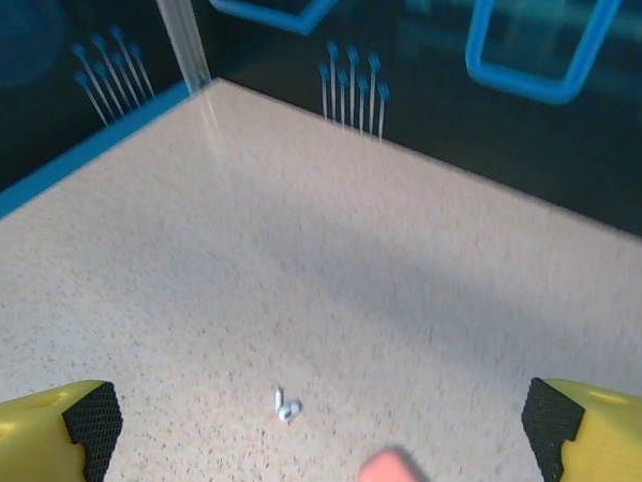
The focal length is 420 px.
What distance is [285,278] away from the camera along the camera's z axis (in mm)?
516

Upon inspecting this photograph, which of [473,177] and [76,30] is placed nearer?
[473,177]

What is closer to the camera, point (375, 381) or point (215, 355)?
point (375, 381)

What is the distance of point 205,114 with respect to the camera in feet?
2.505

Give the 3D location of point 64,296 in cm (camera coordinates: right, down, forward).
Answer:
(-32.2, 7.0, 51.8)

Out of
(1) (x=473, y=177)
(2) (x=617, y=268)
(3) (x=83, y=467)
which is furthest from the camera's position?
(1) (x=473, y=177)

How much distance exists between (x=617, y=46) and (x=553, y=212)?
0.210 meters

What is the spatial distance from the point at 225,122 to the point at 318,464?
57.1 centimetres

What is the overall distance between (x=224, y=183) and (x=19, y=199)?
33.7 centimetres

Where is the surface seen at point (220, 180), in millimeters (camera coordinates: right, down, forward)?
(-154, -92, 641)

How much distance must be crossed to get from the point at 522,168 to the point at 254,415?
0.453m

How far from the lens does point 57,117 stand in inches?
27.38

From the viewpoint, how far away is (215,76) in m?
0.852

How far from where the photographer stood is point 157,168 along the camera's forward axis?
671mm

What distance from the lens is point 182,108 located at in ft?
2.557

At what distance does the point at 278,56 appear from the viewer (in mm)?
708

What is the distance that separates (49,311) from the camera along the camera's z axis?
505mm

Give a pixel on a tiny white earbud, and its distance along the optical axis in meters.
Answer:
(285, 407), 0.407 meters
